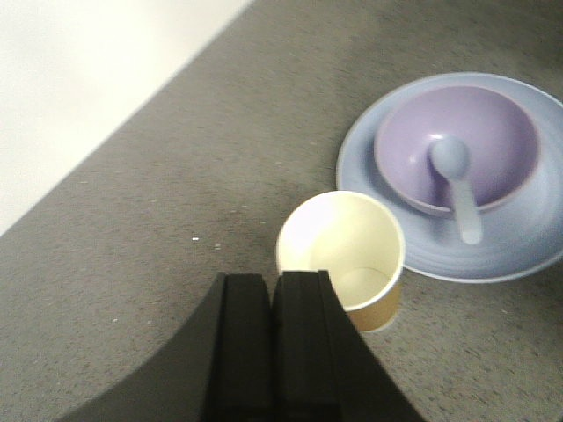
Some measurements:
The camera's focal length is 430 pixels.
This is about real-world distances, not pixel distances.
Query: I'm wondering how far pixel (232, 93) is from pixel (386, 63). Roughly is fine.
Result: approx. 209 millimeters
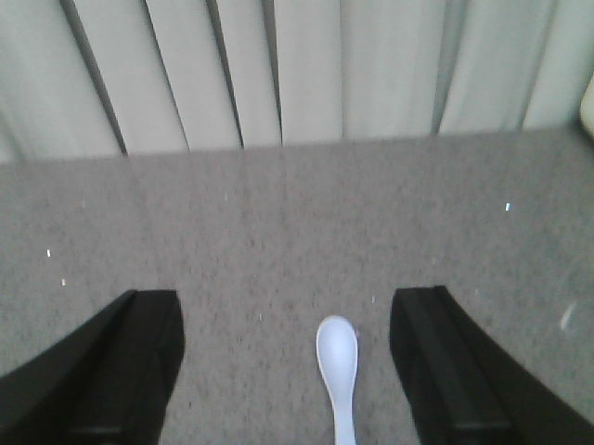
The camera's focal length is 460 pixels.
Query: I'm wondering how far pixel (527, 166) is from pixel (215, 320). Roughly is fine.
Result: approx. 461 millimeters
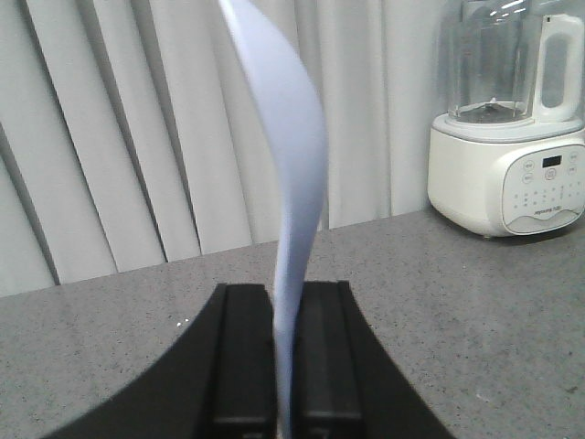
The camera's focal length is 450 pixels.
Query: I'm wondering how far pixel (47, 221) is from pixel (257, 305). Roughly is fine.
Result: approx. 723 millimeters
